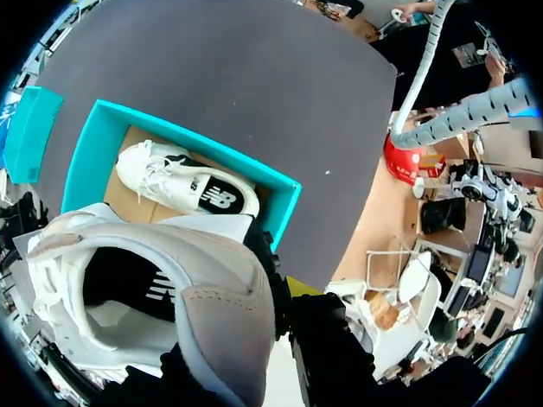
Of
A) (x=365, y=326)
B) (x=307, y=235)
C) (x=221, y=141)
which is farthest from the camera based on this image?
(x=365, y=326)

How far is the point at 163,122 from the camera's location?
0.194m

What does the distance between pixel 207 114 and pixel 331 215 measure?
0.355 metres

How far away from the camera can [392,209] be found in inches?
54.82

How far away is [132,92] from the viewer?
0.928ft

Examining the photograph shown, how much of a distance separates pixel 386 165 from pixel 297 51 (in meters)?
1.347

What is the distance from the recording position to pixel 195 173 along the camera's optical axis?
0.832 ft

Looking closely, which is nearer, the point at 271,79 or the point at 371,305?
the point at 271,79

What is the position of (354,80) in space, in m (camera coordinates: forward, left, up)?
(0.400, -0.242, 0.355)

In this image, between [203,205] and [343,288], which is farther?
[343,288]

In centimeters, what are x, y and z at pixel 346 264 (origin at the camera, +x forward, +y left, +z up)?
(132.4, -60.2, -48.9)

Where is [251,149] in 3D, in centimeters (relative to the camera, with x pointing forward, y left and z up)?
(36.0, 4.1, 11.1)

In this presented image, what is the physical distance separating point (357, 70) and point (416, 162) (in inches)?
46.22

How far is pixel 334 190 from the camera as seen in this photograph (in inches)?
16.04

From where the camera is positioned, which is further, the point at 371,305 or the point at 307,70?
the point at 371,305

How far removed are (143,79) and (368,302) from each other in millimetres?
1980

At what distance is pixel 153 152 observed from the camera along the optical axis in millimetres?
252

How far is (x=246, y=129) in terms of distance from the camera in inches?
13.94

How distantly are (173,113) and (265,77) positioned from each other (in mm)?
223

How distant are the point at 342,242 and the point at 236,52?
1.789 ft

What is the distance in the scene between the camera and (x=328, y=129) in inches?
15.44

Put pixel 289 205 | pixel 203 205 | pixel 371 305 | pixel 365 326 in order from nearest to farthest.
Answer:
pixel 289 205 < pixel 203 205 < pixel 365 326 < pixel 371 305

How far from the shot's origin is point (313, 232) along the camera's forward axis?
0.405 m
